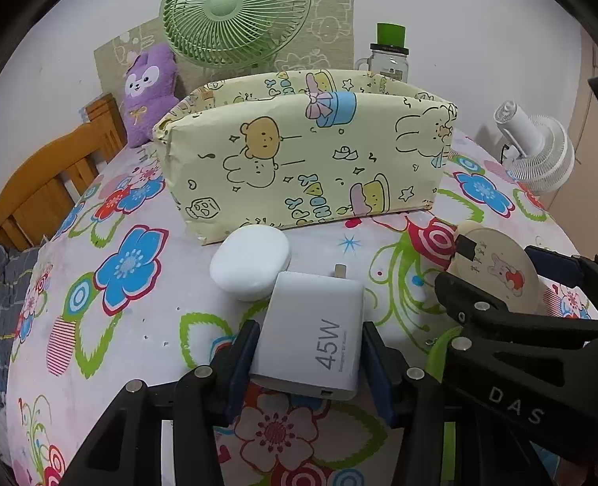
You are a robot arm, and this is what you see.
### How much is the distance from the surface at (298, 73) to the surface at (446, 255) (cm)? Digits only.
23.0

### Quick one: depth of the surface at (298, 73) (cm)? Digits only.
21.6

### Work out how far the surface at (389, 227) is from the camera's viewpoint. I need it in cm. Digits only.
17.9

### Depth order question: does the surface at (237, 192) come after the surface at (209, 89) going away from the camera? (yes/no)
no

